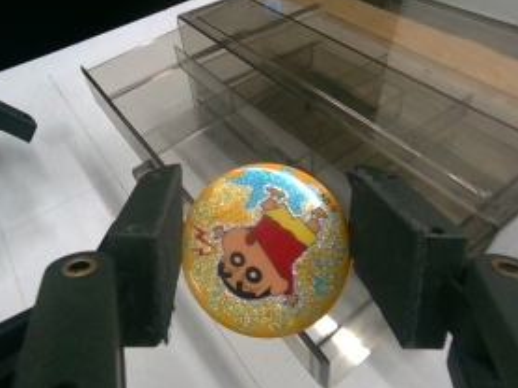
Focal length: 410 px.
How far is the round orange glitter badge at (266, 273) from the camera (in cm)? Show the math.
Actual size ~ 3.7 cm
Opposite edges: (266, 165), (266, 336)
Size in pixels = 336 - 165 = 171 px
Distance = focal length * actual size / size in pixels = 410 * 3.7 / 171 = 8.9 cm
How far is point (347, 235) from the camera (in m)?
0.092
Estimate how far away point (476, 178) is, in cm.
15.2
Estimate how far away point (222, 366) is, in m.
0.215
